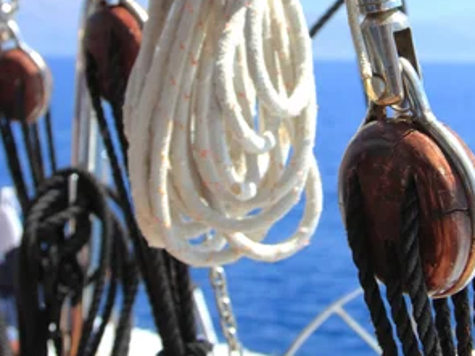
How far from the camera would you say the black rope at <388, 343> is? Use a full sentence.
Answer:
In this image, the depth of the black rope at <388, 343> is roughly 3.9 feet.
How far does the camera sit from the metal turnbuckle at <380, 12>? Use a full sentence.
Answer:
Along the camera's viewing axis, the metal turnbuckle at <380, 12> is 3.8 feet out.
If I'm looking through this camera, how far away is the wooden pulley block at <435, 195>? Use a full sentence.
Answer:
The depth of the wooden pulley block at <435, 195> is 3.7 feet.
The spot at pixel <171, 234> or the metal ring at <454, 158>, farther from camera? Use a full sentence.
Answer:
Given the spot at pixel <171, 234> and the metal ring at <454, 158>, the farther one from the lens is the spot at pixel <171, 234>.
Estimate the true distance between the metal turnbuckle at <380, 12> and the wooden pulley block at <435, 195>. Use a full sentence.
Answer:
The segment joining the metal turnbuckle at <380, 12> and the wooden pulley block at <435, 195> has a length of 0.5 feet.
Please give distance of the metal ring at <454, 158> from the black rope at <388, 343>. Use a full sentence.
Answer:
The distance from the metal ring at <454, 158> to the black rope at <388, 343> is 0.5 feet.
